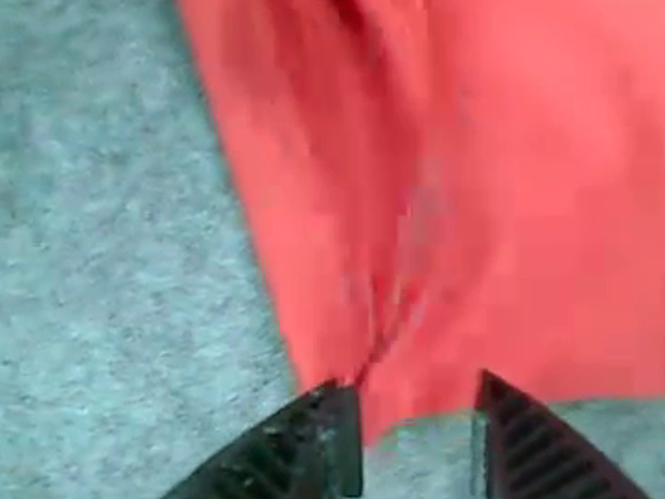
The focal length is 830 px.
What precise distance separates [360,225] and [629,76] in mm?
58

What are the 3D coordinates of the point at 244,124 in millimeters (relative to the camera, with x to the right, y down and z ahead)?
(-16, -23, 159)

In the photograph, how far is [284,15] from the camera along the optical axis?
0.155 metres

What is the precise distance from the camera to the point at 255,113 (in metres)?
0.158

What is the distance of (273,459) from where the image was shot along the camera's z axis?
11.4cm

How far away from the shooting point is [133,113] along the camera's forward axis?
16.2 cm

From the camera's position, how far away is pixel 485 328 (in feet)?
0.537

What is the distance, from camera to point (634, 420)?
0.186 meters

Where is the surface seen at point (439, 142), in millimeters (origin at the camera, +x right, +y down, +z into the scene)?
(20, -20, 156)

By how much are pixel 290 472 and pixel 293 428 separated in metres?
0.011

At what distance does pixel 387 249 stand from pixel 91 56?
0.210 feet

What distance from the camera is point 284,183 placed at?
0.160 metres

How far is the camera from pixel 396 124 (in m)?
0.155

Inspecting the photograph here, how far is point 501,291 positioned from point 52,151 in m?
0.089

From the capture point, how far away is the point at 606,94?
0.511 feet

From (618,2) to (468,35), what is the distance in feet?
0.092

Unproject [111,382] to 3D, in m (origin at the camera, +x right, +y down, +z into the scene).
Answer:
(-0.045, 0.027, 0.176)

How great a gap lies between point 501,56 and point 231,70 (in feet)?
0.164
